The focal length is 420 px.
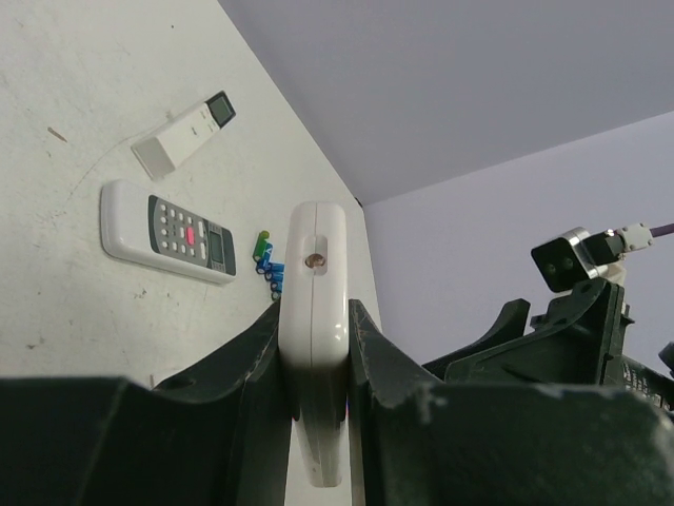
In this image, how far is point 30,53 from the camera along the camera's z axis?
0.829ft

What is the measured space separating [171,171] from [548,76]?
2.255ft

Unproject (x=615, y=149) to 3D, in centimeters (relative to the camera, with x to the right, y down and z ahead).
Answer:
(58.0, -22.4, 84.6)

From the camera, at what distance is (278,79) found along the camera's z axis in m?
0.691

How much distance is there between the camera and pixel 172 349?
0.977 feet

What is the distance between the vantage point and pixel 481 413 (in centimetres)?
3.2

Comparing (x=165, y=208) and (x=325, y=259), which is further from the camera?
(x=165, y=208)

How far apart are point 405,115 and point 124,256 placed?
0.640 meters

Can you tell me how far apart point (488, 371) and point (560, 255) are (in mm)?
129

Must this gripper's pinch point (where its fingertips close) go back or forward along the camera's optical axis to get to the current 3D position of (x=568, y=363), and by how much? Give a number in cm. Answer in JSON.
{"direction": "forward", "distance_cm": 9.5}

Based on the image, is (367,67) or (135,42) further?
(367,67)

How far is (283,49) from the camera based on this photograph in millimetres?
644

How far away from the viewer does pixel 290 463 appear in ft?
0.214

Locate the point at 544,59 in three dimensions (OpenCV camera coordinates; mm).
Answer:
(352, -332, 686)

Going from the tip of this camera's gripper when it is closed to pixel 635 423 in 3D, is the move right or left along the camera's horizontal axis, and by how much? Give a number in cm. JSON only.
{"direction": "right", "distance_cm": 3.0}

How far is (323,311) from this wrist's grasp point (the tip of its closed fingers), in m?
0.053

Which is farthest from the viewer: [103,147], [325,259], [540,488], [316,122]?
[316,122]

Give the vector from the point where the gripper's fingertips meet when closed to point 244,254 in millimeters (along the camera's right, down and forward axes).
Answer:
(-89, -20, 281)

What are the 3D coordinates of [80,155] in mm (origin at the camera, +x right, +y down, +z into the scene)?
(-166, -67, 267)

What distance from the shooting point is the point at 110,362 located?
0.247 meters

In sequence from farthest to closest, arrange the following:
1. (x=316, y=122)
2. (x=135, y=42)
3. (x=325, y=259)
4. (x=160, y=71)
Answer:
(x=316, y=122), (x=160, y=71), (x=135, y=42), (x=325, y=259)

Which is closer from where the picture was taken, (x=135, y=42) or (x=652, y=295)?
(x=135, y=42)

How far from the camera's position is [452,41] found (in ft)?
2.125

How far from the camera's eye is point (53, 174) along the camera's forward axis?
0.805ft

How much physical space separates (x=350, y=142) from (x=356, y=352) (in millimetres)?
792

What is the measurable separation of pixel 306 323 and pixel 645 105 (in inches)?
39.03

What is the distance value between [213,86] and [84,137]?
0.220m
